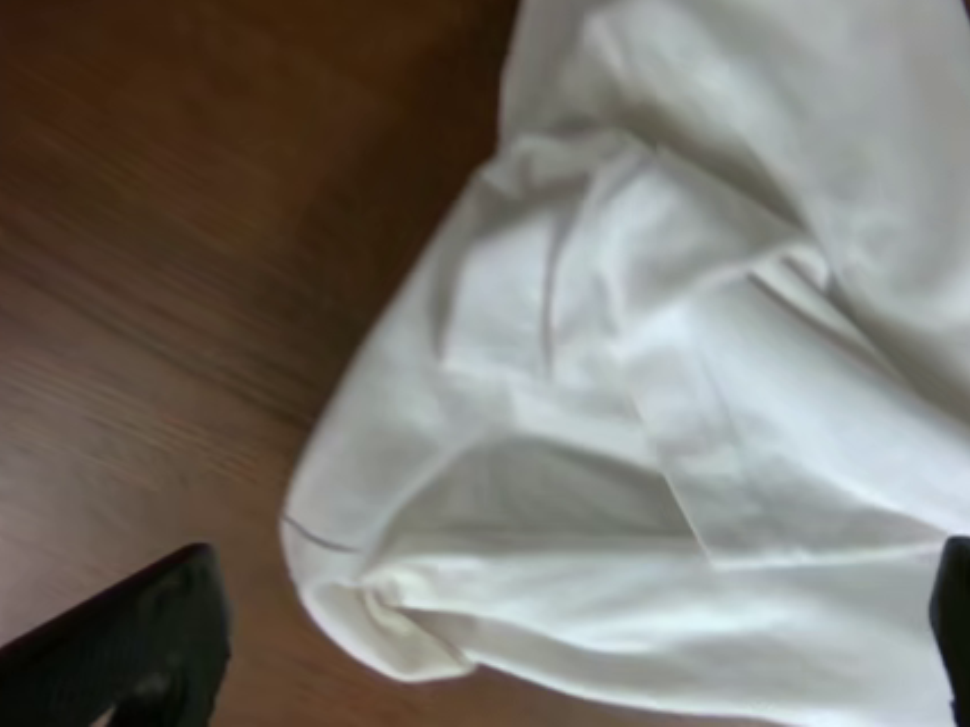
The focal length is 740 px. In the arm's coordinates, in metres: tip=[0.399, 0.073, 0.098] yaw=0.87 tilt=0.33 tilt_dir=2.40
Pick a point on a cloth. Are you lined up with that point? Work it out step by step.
Cloth: at (768, 351)
Where the gripper would land: (577, 396)
Error right in the picture ≈ 0.050 m
Error up in the picture ≈ 0.013 m
Picture right, in the arm's axes = (cos(yaw), sin(yaw)) = (cos(0.87), sin(0.87)) = (0.645, 0.764)
Picture up, in the arm's axes = (-sin(yaw), cos(yaw)) = (-0.764, 0.645)
Move = error right · picture right + error up · picture up = 0.050 · (0.645, 0.764) + 0.013 · (-0.764, 0.645) = (0.022, 0.047) m
Target = tip + move = (0.399, 0.073) + (0.022, 0.047) = (0.421, 0.120) m
Distance to move = √(0.022² + 0.047²) = 0.052 m
Lined up (within 0.02 m)? 0.052 ≥ 0.02, so no
